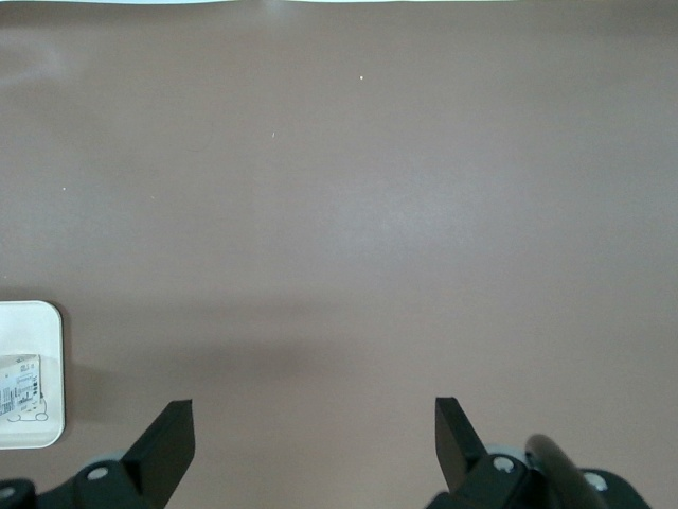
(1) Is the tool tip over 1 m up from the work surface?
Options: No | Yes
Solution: No
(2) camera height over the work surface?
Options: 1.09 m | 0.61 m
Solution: 0.61 m
